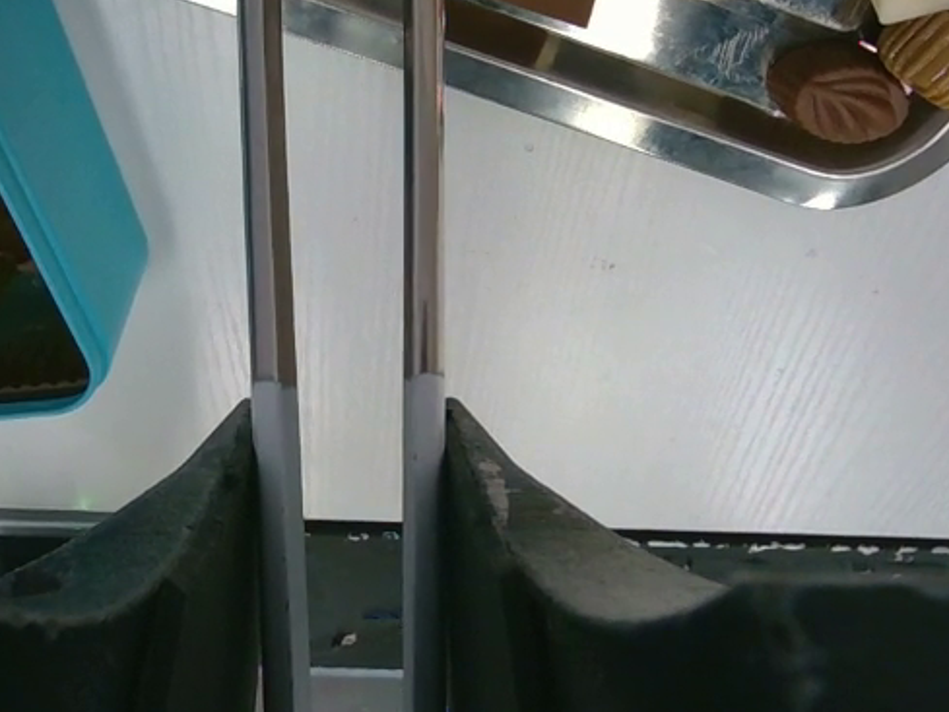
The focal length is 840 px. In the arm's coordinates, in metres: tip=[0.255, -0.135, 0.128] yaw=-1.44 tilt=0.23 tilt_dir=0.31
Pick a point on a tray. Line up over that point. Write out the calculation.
Tray: pixel (649, 82)
Spot straight below the gripper: (370, 117)
Error right in the image ≈ 0.076 m
Error up in the image ≈ 0.013 m
Image right, in the arm's axes = (cos(yaw), sin(yaw)) = (cos(-1.44), sin(-1.44)) = (0.130, -0.991)
Image up, in the arm's axes = (-sin(yaw), cos(yaw)) = (0.991, 0.130)
Move = error right × image right + error up × image up = 0.076 × (0.130, -0.991) + 0.013 × (0.991, 0.130) = (0.023, -0.074) m
Goal = tip + move = (0.255, -0.135) + (0.023, -0.074) = (0.278, -0.209) m
Distance to move = √(0.023² + (-0.074)²) = 0.077 m
Lined up before the move (within 0.02 m)? 0.077 ≥ 0.02, so no
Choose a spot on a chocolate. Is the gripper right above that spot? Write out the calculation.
Chocolate: pixel (831, 90)
Spot straight below the gripper: (370, 117)
Error right in the image ≈ 0.120 m
Error up in the image ≈ 0.016 m
Image right, in the arm's axes = (cos(yaw), sin(yaw)) = (cos(-1.44), sin(-1.44)) = (0.130, -0.991)
Image up, in the arm's axes = (-sin(yaw), cos(yaw)) = (0.991, 0.130)
Move = error right × image right + error up × image up = 0.120 × (0.130, -0.991) + 0.016 × (0.991, 0.130) = (0.031, -0.117) m
Goal = tip + move = (0.255, -0.135) + (0.031, -0.117) = (0.286, -0.252) m
Distance to move = √(0.031² + (-0.117)²) = 0.121 m
Lined up (within 0.02 m)? 0.121 ≥ 0.02, so no
